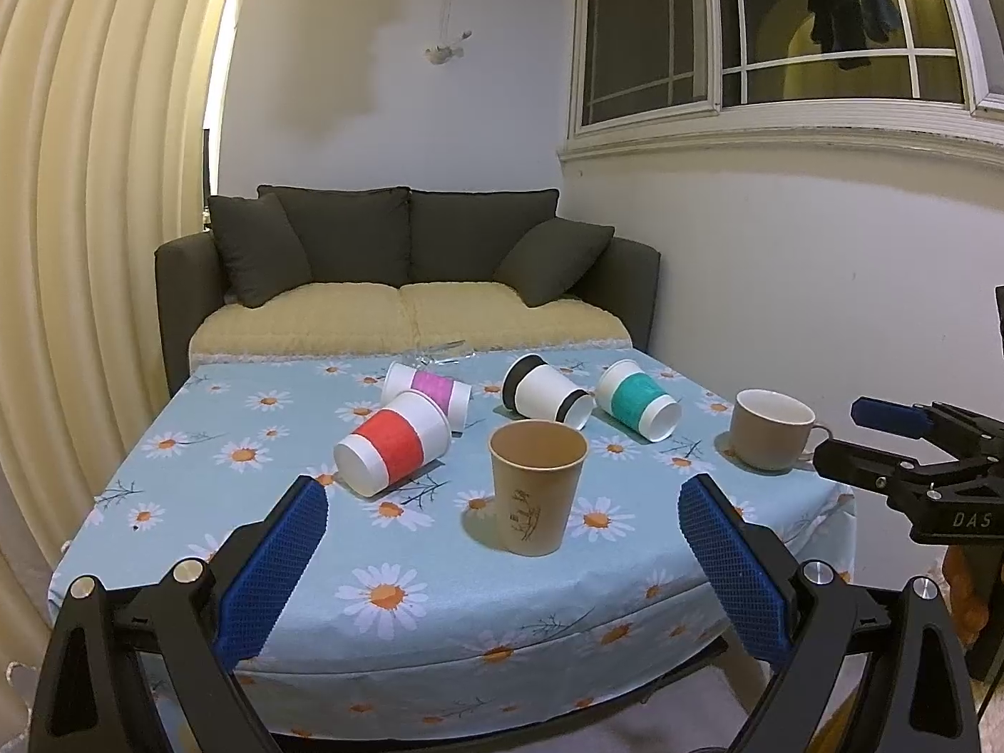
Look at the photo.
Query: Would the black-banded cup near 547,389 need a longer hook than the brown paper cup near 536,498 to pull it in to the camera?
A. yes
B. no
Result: A
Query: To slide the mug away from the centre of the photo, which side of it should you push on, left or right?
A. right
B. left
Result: B
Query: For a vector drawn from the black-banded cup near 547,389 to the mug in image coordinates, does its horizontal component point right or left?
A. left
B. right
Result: B
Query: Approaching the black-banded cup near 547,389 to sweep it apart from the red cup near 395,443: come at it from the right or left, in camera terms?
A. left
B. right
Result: A
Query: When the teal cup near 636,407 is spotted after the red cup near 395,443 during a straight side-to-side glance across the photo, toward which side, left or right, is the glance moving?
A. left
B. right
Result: B
